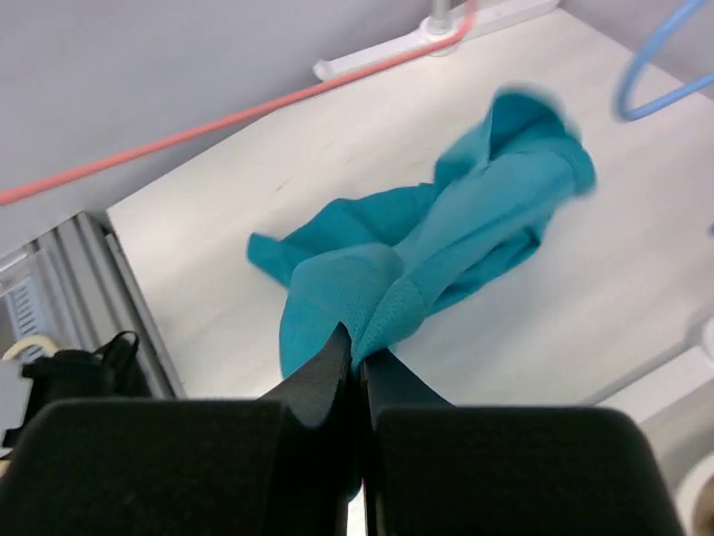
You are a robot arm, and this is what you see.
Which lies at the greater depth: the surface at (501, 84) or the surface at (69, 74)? Ranking the surface at (501, 84) and the surface at (69, 74) by depth, the farther comes out as the surface at (501, 84).
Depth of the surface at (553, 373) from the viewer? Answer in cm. The surface at (553, 373) appears at a camera distance of 40.9 cm.
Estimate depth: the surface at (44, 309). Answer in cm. The surface at (44, 309) has a depth from the camera of 52.5 cm.
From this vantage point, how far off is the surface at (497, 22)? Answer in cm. The image puts the surface at (497, 22) at a depth of 61.8 cm.
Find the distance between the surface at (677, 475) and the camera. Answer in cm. In this image, the depth of the surface at (677, 475) is roughly 35.8 cm.
